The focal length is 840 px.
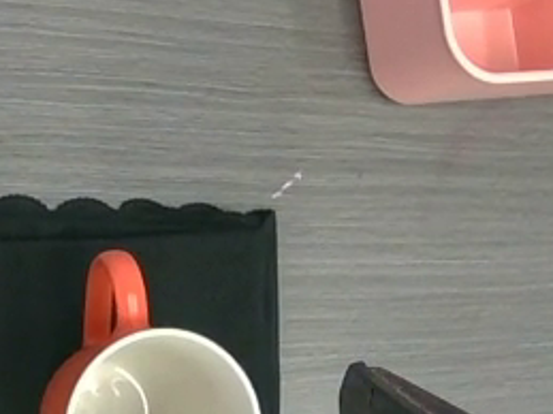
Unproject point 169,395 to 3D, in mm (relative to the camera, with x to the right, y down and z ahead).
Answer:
(-50, 89, 388)

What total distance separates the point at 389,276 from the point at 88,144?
0.192m

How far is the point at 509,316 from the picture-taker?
54.1 centimetres

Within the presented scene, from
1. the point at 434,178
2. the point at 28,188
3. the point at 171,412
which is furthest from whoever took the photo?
the point at 434,178

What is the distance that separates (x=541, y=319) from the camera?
1.810 ft

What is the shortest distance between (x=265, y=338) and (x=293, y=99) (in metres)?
0.138

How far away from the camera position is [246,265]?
0.456 m

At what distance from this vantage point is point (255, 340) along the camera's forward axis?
0.454 meters

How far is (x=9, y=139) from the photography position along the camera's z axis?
416 mm

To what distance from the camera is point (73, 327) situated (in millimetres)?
409

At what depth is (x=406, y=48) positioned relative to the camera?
473 mm

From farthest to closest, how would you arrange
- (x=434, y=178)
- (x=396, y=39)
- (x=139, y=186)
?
(x=434, y=178), (x=396, y=39), (x=139, y=186)

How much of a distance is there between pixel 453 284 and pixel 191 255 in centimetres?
17.2

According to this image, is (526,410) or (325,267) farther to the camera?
(526,410)

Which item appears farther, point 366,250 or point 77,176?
point 366,250

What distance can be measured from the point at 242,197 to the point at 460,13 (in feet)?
0.607

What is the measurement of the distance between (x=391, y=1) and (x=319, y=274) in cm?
15.3

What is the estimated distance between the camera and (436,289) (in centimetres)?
52.0

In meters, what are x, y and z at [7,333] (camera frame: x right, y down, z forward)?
(-0.131, 0.062, 0.394)

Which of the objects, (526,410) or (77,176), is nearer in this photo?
(77,176)

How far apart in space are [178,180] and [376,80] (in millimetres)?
135

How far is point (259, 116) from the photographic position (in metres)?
0.482

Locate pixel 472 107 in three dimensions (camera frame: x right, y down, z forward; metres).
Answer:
(0.117, -0.059, 0.549)
